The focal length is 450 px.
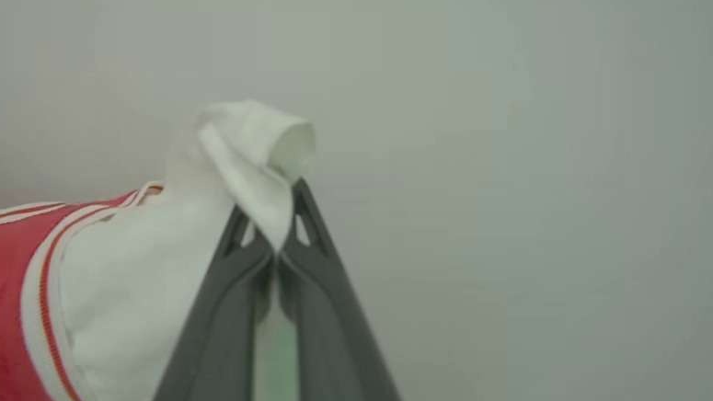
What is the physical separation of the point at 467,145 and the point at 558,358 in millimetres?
184

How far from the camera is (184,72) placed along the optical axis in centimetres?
26.4

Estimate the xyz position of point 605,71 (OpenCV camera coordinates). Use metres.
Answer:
(0.137, -0.073, 0.271)

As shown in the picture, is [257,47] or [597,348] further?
[597,348]

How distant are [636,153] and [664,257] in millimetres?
79

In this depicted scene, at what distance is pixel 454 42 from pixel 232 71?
0.131 metres

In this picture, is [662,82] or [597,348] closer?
[662,82]

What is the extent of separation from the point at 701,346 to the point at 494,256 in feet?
0.530

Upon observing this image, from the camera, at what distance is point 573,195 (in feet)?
0.994

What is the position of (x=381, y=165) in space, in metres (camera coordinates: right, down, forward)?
(0.015, -0.023, 0.293)

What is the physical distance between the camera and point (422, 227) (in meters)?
0.315

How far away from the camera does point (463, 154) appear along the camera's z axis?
29.0 cm

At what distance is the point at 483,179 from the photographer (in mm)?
298

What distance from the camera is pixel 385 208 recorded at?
1.011 ft

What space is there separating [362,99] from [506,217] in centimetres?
12.0

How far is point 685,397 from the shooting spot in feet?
1.245

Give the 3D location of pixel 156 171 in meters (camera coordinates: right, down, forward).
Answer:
(-0.139, -0.020, 0.297)

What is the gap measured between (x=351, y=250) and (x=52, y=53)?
0.797 feet

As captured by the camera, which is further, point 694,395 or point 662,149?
point 694,395

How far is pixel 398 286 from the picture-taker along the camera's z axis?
337 millimetres

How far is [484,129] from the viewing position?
0.926 ft
